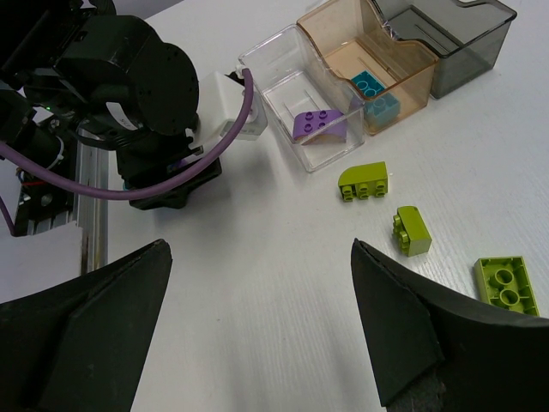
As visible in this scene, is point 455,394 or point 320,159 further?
point 320,159

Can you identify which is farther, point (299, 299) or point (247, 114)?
point (299, 299)

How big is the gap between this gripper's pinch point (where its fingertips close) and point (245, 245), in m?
0.221

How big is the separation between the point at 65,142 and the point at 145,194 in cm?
37.7

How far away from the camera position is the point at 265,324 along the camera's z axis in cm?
32.6

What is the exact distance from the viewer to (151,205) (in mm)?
373

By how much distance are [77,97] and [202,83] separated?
0.341ft

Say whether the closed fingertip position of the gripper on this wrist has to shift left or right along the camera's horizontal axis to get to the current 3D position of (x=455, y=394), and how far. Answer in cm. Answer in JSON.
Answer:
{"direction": "right", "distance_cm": 4.4}

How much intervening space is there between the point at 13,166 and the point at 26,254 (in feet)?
0.611

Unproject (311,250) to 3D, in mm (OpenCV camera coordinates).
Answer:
(38, 40, 343)

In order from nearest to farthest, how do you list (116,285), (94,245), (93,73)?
1. (116,285)
2. (93,73)
3. (94,245)

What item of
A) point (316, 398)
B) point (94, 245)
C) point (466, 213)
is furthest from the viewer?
point (94, 245)

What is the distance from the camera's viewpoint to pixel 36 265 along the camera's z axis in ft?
1.459

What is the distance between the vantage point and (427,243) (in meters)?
0.287

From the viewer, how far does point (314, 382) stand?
0.959ft

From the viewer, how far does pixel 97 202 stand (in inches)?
18.33

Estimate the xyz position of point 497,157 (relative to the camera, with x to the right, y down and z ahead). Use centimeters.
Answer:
(21.9, -5.3, 32.6)

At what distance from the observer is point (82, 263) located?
42.7 centimetres

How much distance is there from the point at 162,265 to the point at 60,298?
0.189 ft

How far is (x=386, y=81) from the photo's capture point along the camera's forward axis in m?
0.401

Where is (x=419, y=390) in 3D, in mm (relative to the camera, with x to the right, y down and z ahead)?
(36, 44, 82)

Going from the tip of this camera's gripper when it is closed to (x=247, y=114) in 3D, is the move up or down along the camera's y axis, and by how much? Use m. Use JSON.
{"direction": "up", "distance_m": 0.093}

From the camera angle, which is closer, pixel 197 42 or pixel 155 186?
pixel 155 186

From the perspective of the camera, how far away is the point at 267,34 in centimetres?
50.5

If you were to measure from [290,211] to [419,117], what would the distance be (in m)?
0.177

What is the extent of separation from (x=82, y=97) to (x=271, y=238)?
21.6 centimetres

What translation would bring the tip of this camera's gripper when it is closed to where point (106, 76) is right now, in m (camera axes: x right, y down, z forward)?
(-0.093, -0.096, 0.048)
